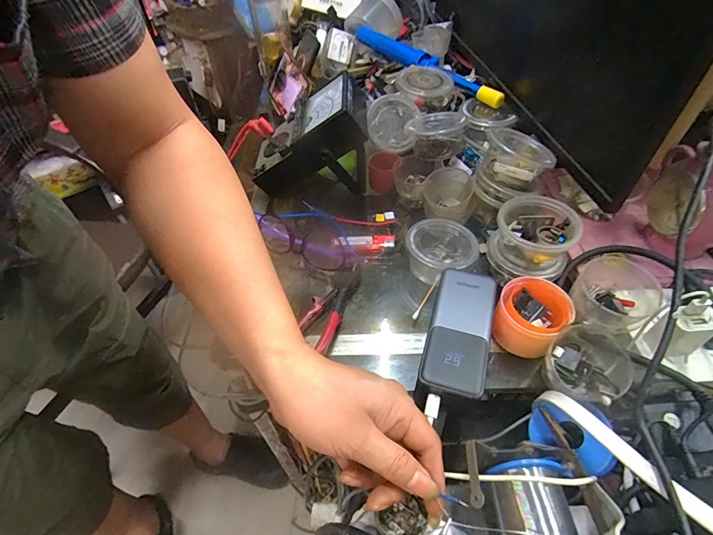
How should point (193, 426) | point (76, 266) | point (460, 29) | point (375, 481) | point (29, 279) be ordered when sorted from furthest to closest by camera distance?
point (193, 426) → point (460, 29) → point (76, 266) → point (29, 279) → point (375, 481)

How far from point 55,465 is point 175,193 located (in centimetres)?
61.7

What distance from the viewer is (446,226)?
0.45 meters

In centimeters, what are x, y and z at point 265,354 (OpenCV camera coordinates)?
(-6.7, 6.4, 28.5)

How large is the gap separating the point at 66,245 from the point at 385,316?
0.47m

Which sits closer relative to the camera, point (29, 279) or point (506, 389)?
point (506, 389)

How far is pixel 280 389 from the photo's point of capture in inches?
10.81

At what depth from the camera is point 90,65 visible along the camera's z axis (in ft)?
0.83

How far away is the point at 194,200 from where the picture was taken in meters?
0.32

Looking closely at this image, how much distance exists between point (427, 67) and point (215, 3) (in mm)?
716

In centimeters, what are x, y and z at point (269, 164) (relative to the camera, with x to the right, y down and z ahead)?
(-11.6, -13.7, 51.8)

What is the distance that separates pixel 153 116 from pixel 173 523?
104.2cm

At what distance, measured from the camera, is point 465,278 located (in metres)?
0.38

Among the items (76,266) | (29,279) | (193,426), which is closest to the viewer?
(29,279)

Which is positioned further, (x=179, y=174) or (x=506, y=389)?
(x=506, y=389)

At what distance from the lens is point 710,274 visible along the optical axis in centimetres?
39.6

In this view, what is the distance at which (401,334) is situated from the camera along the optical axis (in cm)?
40.6

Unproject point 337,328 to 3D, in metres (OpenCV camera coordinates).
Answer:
(-0.020, 0.064, 0.408)

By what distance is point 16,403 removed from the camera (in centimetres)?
49.9

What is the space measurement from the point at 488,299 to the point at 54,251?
56.0 cm

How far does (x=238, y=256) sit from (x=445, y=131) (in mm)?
306

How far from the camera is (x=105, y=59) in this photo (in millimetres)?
259

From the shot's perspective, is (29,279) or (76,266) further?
(76,266)
